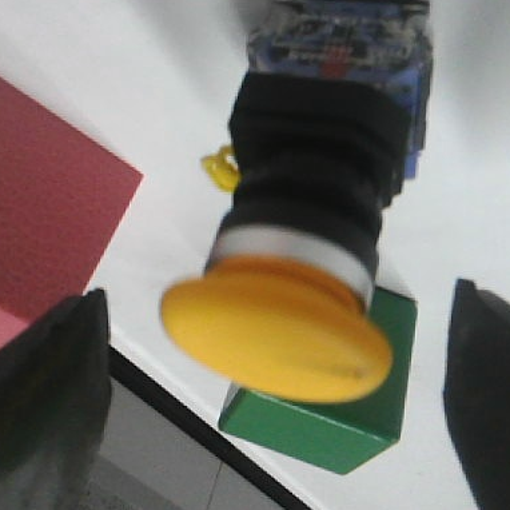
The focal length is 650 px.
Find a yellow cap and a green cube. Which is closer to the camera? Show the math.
Yellow cap: at (269, 322), depth: about 8.7 cm
Green cube: at (334, 437), depth: about 20.2 cm
Compare the depths: 8.7 < 20.2
Closer to the camera: yellow cap
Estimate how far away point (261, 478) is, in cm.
44.4
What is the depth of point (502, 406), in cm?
9.5
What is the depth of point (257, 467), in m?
0.438
